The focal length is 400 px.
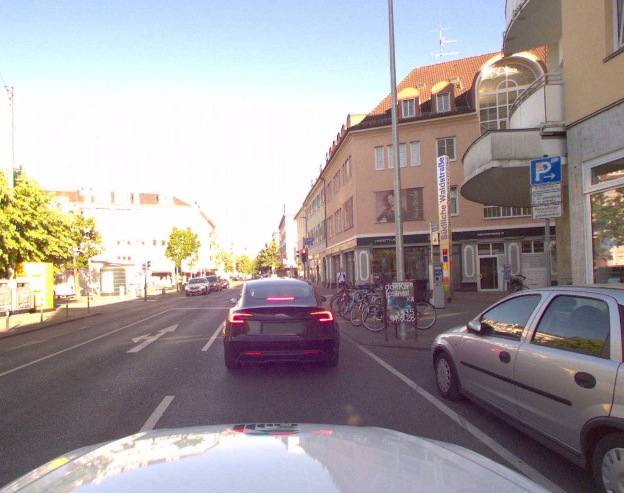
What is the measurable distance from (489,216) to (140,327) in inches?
872

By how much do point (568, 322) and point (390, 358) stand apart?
433 cm

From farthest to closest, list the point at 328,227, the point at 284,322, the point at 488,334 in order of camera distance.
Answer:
the point at 328,227
the point at 284,322
the point at 488,334

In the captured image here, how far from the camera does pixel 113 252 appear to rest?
74.6 metres

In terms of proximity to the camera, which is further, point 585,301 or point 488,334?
point 488,334

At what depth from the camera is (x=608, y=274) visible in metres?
8.97

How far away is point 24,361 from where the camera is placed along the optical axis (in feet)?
22.9

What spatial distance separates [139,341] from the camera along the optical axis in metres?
8.86

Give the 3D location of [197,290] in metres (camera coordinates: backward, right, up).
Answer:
(-33.25, -10.08, -3.74)

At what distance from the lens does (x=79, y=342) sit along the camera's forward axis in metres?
9.32

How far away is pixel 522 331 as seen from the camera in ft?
11.8

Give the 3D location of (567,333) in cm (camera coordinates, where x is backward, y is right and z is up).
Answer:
(-320, 184, -65)

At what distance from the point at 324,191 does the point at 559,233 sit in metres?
29.9

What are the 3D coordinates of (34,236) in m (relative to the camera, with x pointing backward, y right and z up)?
(-17.79, -13.54, 0.49)

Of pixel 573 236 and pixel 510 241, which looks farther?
pixel 510 241

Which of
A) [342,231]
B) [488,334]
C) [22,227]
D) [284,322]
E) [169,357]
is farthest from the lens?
[342,231]

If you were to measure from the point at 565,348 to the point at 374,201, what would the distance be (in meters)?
25.2

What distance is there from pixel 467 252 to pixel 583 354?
24718 millimetres

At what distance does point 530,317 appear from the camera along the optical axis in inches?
141

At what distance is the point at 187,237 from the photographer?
43.6m

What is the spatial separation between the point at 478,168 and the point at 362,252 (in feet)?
59.1

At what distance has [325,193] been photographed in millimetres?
40457

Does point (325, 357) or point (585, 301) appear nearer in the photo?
point (585, 301)
